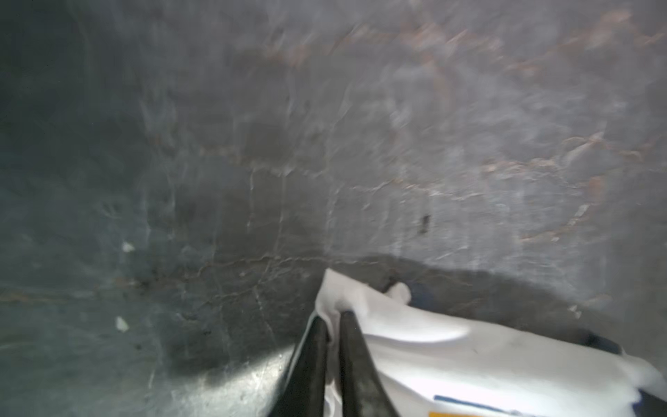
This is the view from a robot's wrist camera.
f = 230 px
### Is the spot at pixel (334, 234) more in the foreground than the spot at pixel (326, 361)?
no

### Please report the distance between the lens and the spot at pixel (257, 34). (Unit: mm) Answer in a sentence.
The spot at pixel (257, 34) lies at roughly 86 mm from the camera.

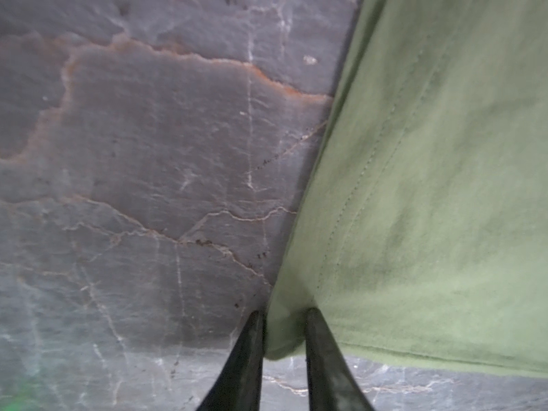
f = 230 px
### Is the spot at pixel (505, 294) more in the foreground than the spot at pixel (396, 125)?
no

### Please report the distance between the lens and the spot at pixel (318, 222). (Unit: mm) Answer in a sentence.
The spot at pixel (318, 222) lies at roughly 86 mm from the camera.

